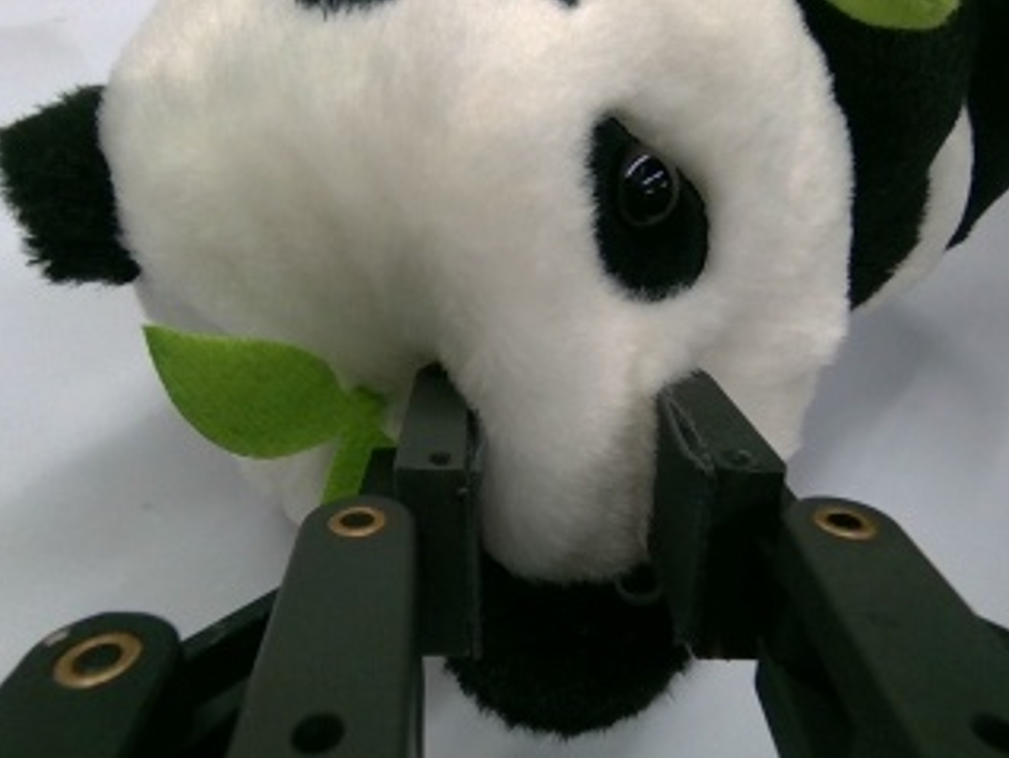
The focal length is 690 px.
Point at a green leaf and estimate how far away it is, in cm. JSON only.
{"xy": [249, 391], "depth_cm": 11.2}
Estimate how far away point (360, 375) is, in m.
0.103
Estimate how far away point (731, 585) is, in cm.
7.6
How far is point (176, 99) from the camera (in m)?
0.104
